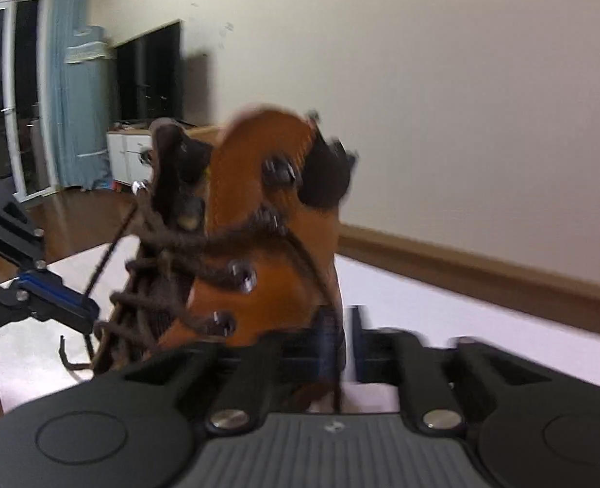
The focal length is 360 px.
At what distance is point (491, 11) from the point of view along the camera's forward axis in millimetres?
1133

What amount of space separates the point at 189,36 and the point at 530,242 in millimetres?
2510

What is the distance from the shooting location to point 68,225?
7.794 ft

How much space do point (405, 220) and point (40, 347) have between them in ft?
5.728

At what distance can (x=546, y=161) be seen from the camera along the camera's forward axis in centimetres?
125.6

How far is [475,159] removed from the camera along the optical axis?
4.785ft

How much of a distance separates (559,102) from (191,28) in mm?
2321

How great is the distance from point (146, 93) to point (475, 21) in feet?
7.567

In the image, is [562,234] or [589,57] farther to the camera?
[562,234]

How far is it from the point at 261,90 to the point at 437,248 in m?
1.354

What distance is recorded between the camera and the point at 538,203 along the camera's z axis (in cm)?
134.7

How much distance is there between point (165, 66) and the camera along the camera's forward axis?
220.9 centimetres

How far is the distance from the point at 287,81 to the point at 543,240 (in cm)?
158.6

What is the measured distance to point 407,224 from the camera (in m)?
1.807

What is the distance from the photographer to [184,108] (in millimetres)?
2480

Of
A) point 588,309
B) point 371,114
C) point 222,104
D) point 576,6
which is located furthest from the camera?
point 222,104

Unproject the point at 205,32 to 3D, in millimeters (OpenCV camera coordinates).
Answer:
(-674, -1415, 2083)

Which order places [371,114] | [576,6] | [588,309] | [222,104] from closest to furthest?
[576,6] < [588,309] < [371,114] < [222,104]

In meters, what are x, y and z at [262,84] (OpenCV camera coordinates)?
(-0.240, -0.946, 1.993)

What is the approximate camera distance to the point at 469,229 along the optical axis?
1.607 meters

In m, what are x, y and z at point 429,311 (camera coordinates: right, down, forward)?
(0.112, 0.059, 0.296)

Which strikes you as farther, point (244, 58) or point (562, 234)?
point (244, 58)

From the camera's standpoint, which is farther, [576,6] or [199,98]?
[199,98]
